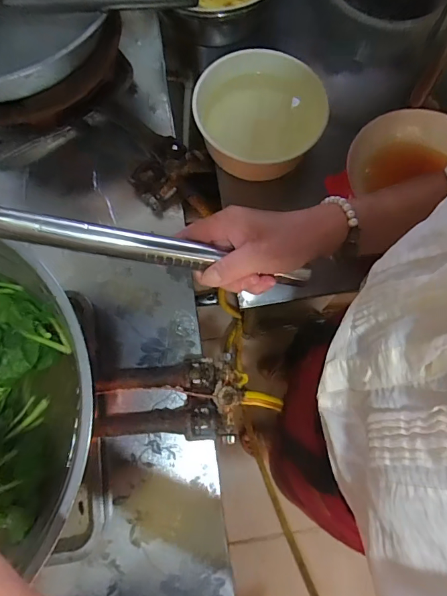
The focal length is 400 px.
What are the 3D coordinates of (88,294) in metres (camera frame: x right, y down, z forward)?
(-0.202, -0.009, 0.613)

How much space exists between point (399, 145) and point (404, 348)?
0.467 metres

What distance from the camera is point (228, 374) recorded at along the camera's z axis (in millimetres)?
557

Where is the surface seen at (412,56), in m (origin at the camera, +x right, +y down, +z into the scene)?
(0.326, -0.418, 0.656)

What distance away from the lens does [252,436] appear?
46.35 inches

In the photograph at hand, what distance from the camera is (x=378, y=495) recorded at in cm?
24.7

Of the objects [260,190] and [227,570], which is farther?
[260,190]

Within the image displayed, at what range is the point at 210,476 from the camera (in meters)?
0.574

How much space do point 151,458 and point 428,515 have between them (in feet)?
1.422

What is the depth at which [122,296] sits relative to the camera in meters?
0.620

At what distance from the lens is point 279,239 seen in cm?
32.4

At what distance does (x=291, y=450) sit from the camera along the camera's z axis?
50.9 cm

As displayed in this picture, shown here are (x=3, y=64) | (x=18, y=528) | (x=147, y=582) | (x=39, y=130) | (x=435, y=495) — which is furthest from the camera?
(x=39, y=130)

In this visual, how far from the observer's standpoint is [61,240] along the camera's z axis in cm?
32.2

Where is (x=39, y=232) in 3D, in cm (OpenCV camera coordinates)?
(-14.4, -5.3, 31.7)

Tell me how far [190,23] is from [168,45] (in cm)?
26.4

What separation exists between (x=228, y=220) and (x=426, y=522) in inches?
9.38

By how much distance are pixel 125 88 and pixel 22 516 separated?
2.159 ft

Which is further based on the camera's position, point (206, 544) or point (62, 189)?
point (62, 189)

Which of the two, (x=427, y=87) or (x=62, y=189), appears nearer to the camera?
(x=427, y=87)

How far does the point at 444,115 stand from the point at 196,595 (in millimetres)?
745

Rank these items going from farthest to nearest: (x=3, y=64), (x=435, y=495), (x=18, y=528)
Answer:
(x=3, y=64) → (x=18, y=528) → (x=435, y=495)

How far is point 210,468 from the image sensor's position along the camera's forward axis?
575mm
